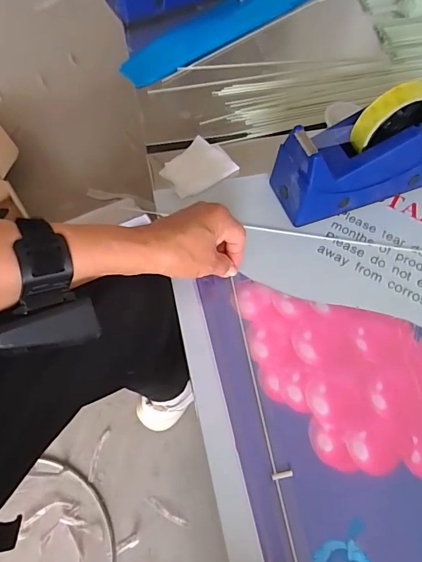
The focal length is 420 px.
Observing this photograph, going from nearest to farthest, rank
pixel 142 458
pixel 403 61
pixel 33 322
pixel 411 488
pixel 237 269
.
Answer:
1. pixel 33 322
2. pixel 411 488
3. pixel 237 269
4. pixel 403 61
5. pixel 142 458

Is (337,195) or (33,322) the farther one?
(337,195)

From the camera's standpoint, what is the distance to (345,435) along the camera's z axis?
1.195 ft

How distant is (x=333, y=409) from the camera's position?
14.71 inches

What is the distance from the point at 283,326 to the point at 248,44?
16.52 inches

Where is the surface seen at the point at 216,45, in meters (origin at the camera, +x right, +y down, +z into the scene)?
(0.008, -0.336, 0.578)

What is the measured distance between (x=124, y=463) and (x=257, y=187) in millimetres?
565

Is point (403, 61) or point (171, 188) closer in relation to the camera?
point (171, 188)

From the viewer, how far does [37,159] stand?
108.7 centimetres

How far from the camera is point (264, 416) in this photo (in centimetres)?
37.5

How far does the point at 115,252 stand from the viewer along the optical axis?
32.6 centimetres

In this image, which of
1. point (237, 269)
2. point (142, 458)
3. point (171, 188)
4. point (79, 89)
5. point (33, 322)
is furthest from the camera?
point (79, 89)

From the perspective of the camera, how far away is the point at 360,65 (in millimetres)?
567

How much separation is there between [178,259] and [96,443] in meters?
0.560

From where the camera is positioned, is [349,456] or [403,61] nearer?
[349,456]

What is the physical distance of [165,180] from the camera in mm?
481

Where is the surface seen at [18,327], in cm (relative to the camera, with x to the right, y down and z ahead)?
(-13.4, 3.2, 30.0)

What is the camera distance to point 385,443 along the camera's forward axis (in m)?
0.362

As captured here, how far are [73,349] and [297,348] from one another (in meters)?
0.202

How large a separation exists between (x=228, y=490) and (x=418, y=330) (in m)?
0.234

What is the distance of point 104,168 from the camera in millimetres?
1064

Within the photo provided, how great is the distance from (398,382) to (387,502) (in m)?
0.100

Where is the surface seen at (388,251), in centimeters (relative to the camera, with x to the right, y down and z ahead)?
(19.3, -3.2, 44.5)
